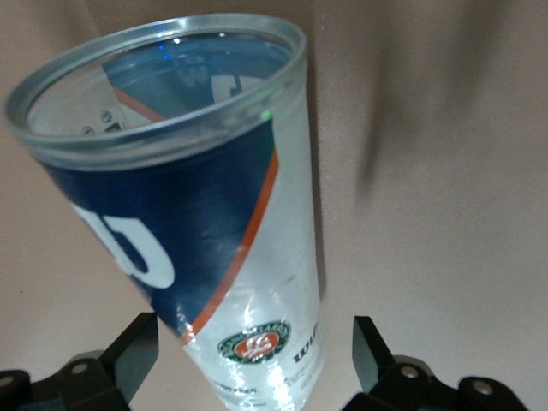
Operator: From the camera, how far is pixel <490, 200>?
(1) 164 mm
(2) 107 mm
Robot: 1
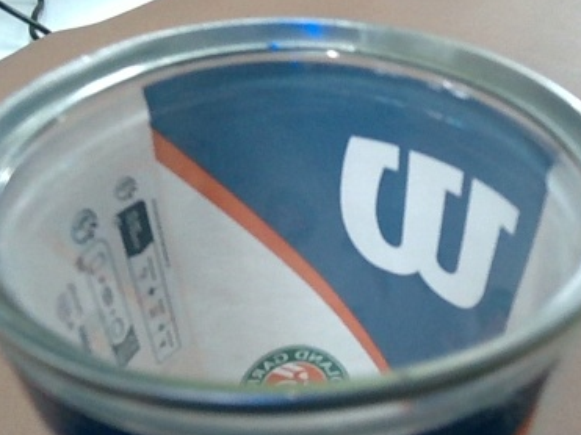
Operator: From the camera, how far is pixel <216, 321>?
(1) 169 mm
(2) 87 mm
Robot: 1
